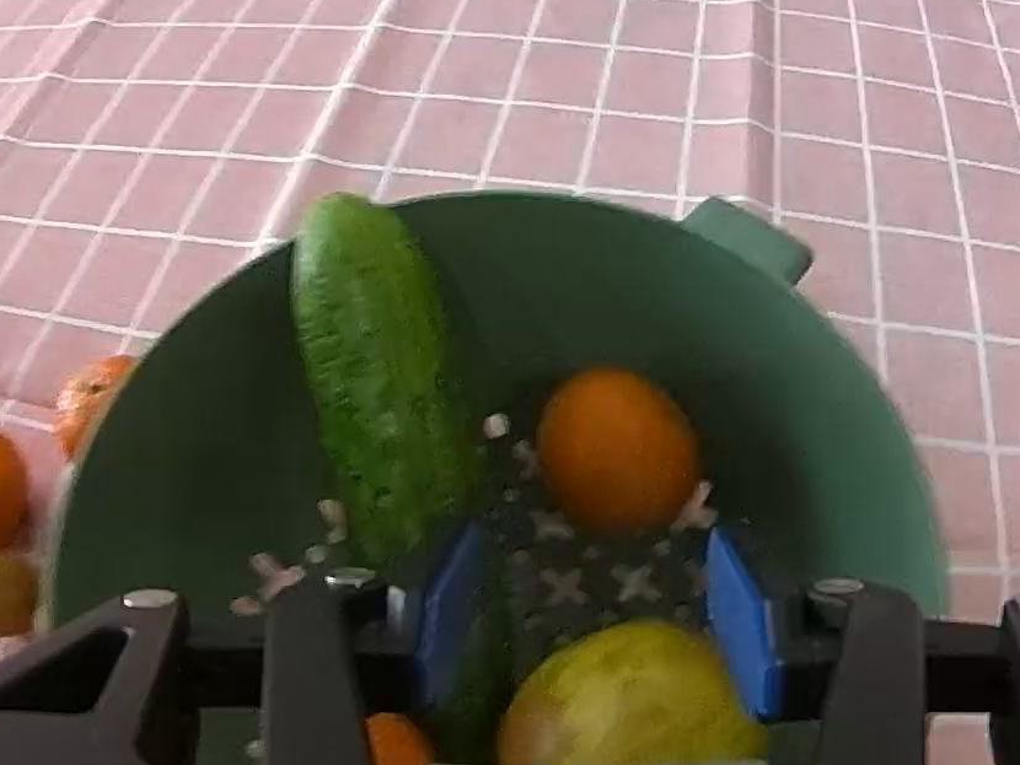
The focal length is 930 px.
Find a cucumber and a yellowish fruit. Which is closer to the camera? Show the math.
Cucumber: at (396, 429), depth ≈ 20.6 cm
Yellowish fruit: at (634, 695), depth ≈ 18.1 cm
Depths: 18.1 < 20.6
Closer to the camera: yellowish fruit
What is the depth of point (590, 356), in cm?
26.3
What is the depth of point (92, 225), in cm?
34.2
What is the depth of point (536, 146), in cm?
36.8
